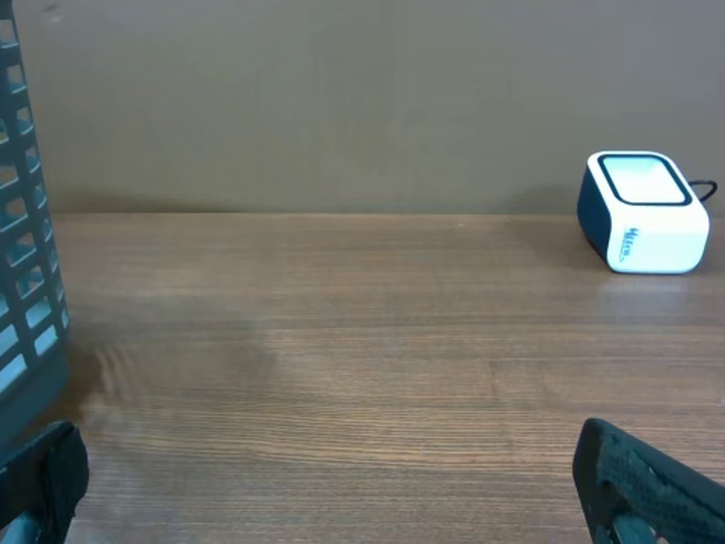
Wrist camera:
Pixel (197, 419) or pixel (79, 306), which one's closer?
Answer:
pixel (197, 419)
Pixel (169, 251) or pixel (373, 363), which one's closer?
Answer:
pixel (373, 363)
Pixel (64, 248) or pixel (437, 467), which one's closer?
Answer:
pixel (437, 467)
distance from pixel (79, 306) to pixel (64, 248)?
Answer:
approx. 5.6 inches
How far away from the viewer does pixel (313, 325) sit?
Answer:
approx. 16.5 inches
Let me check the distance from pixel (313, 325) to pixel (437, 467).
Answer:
approx. 6.6 inches
